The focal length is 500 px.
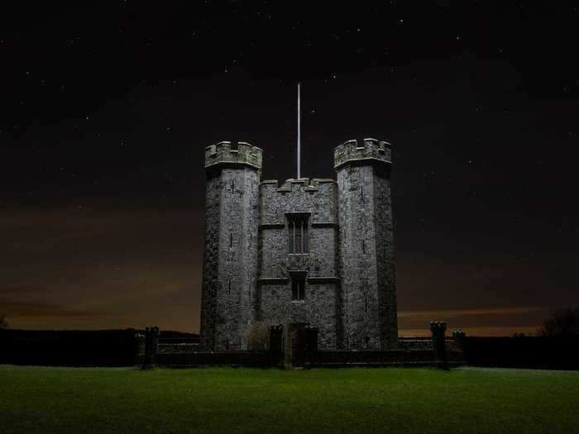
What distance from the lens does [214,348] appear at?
29.2m

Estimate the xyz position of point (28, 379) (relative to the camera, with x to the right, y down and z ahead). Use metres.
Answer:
(-8.53, 5.30, 16.41)

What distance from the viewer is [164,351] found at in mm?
24609

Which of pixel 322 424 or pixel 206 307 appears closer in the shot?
pixel 322 424

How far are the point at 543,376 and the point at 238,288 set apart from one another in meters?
17.1

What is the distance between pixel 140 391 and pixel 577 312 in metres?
62.4

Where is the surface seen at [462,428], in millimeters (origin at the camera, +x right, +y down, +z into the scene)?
(2682, 3277, 7766)

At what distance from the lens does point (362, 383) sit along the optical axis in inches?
577

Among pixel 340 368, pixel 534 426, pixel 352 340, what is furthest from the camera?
pixel 352 340

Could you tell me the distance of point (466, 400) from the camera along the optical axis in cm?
1099

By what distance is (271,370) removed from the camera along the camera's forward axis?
2011 cm

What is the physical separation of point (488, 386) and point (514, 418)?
19.2 ft

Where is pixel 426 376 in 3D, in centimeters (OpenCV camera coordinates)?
(481, 561, 1764)

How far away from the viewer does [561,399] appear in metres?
11.3

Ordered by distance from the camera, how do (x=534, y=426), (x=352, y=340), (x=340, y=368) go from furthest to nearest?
1. (x=352, y=340)
2. (x=340, y=368)
3. (x=534, y=426)

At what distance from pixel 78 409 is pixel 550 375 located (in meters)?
17.0

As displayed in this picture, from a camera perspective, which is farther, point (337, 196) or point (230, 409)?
point (337, 196)

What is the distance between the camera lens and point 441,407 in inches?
392

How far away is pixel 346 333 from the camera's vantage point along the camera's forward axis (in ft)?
98.7

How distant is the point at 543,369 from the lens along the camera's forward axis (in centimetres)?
2572

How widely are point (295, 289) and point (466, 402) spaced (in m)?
21.1

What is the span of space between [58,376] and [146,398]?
856 cm

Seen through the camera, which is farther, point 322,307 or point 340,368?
point 322,307
